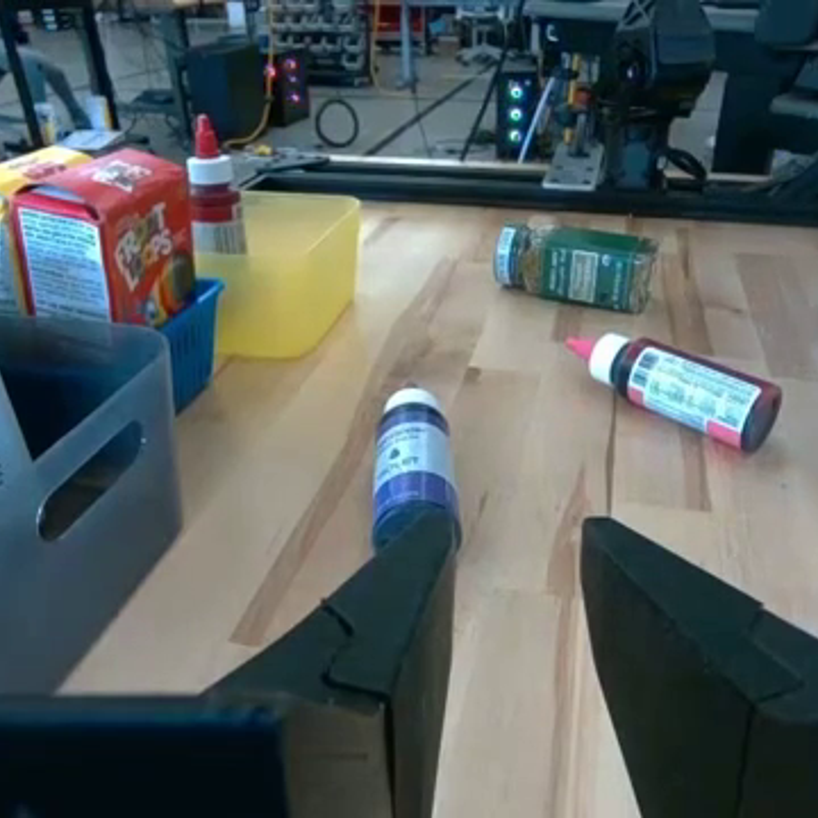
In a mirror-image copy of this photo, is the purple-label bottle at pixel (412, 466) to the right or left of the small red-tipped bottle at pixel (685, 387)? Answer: Right.
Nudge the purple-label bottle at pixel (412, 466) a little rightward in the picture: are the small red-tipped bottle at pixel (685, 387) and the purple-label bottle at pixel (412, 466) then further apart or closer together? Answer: Closer together.
